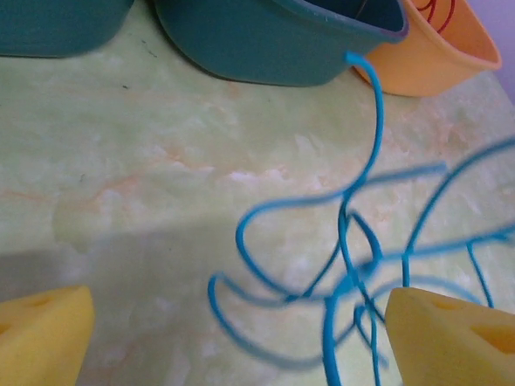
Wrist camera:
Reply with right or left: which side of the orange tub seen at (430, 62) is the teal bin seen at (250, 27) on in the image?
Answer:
Left.
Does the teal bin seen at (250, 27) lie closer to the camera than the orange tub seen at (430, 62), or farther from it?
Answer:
Closer.
